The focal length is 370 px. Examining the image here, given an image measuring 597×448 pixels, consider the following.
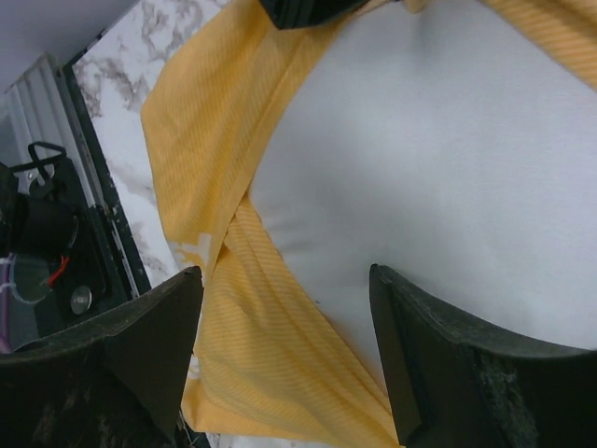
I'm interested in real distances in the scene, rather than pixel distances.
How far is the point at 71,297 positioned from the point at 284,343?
325 millimetres

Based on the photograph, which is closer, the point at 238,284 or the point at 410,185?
the point at 410,185

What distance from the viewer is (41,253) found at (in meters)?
0.385

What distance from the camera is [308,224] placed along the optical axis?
0.520 ft

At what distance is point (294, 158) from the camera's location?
0.520 ft

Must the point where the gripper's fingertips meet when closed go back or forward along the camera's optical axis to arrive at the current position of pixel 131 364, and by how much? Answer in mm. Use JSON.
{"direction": "back", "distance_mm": 62}

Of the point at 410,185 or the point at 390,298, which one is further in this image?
the point at 410,185

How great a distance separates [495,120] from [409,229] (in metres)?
0.048

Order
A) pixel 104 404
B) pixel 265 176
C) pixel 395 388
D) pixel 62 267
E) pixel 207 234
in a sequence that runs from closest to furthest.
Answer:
pixel 104 404, pixel 395 388, pixel 265 176, pixel 207 234, pixel 62 267

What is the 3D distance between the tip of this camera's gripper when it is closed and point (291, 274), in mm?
19

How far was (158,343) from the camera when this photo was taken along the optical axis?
103mm

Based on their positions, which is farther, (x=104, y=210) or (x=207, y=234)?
(x=104, y=210)

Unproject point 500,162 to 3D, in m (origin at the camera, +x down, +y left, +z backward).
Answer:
(-0.022, -0.068, -0.123)

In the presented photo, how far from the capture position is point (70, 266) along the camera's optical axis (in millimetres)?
400

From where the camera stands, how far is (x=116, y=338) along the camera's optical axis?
0.080 meters

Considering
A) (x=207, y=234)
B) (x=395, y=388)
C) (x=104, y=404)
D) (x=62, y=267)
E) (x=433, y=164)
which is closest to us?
(x=104, y=404)

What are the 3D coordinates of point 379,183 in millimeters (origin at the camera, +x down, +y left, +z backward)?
(-17, -30, -141)

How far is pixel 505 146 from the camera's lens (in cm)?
12.3

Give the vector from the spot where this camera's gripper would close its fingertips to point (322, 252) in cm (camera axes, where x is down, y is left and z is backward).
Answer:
(-0.8, -1.5, -0.9)

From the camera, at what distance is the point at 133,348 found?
8.8 centimetres

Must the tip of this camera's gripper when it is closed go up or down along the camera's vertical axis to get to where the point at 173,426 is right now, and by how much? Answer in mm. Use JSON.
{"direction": "down", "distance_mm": 43}

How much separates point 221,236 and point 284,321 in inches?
2.11

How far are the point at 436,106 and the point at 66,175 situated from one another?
45.1 cm

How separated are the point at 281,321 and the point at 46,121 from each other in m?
0.497

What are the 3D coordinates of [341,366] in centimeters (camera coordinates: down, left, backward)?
(6.2, -1.8, -16.1)

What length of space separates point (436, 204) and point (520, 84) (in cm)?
4.8

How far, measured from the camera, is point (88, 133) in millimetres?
452
